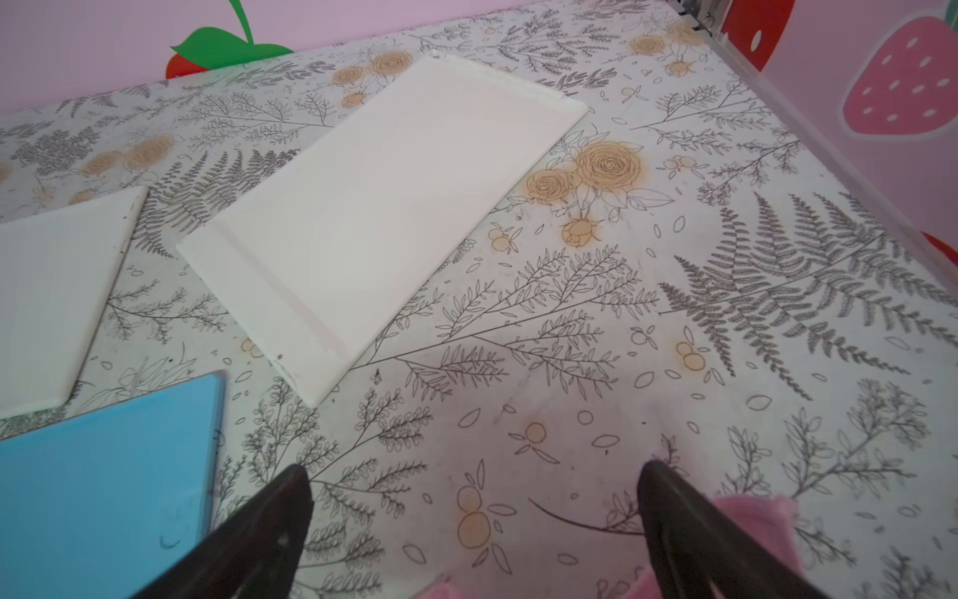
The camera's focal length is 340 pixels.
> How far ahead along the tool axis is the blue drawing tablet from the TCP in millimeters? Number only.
37
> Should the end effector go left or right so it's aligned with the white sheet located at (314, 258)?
left
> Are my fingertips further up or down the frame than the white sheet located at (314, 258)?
Down.
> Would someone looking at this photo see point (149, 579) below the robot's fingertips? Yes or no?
Yes.
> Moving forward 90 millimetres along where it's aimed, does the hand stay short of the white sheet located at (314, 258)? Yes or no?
Yes.
